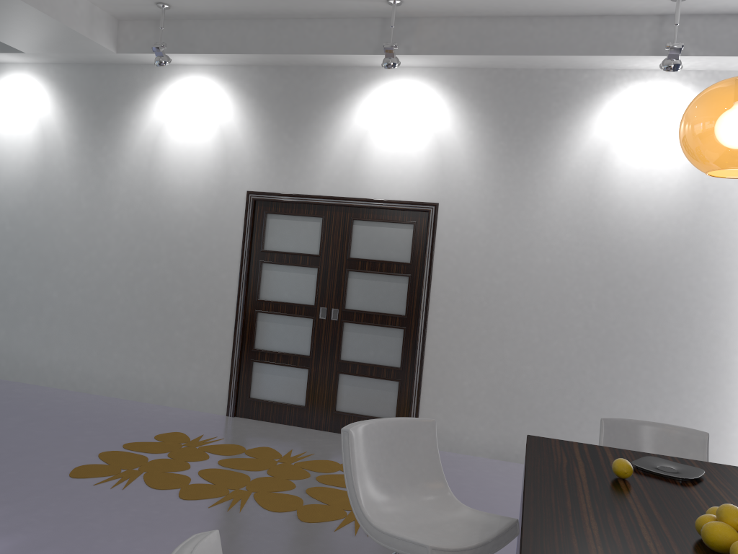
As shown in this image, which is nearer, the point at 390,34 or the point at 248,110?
the point at 390,34

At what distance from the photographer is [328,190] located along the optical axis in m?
5.63

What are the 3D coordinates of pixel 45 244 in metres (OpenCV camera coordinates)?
(-3.23, -0.33, 6.36)

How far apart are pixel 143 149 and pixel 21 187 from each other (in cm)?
143

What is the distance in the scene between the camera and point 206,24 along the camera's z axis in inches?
221

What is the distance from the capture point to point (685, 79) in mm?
4909

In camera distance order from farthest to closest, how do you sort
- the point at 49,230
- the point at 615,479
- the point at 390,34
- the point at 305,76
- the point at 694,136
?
the point at 49,230 → the point at 305,76 → the point at 390,34 → the point at 615,479 → the point at 694,136

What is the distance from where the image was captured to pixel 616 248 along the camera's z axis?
197 inches

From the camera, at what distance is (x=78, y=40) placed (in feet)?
18.3

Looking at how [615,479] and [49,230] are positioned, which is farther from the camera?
[49,230]

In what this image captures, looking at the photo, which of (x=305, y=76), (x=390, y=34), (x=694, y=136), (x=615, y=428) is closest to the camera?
(x=694, y=136)

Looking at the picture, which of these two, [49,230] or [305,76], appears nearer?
[305,76]

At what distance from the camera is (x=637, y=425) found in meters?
3.26

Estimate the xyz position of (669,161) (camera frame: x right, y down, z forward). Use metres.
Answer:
(2.32, -0.89, 4.93)

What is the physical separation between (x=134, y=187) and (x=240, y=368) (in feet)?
6.63

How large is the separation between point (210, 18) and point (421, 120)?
2.06 metres

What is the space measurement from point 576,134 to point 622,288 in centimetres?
128

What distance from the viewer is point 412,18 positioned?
5.15 m

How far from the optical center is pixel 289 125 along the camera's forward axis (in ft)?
18.8

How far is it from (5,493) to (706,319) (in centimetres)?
485

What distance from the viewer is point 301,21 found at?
17.7ft

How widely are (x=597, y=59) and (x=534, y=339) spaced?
2.21m

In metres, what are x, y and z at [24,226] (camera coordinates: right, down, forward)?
(-3.46, -0.51, 6.43)
